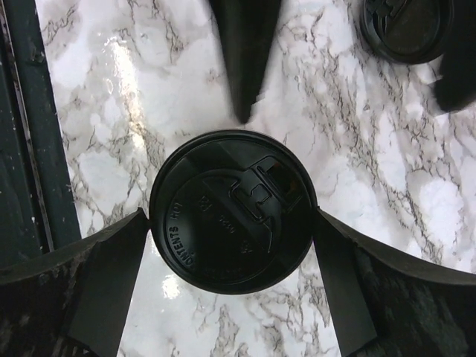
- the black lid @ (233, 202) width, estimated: 8.1 cm.
